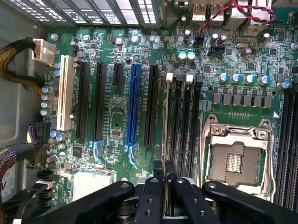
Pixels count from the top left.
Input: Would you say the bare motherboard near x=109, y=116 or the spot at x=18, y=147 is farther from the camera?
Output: The bare motherboard near x=109, y=116.
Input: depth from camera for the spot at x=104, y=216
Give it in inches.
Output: 3.5 in.
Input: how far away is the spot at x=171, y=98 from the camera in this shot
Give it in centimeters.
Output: 20.3 cm.
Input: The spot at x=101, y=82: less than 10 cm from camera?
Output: No.
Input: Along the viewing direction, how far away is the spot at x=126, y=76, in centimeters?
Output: 21.2 cm.
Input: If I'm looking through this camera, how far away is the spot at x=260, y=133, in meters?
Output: 0.190 m.
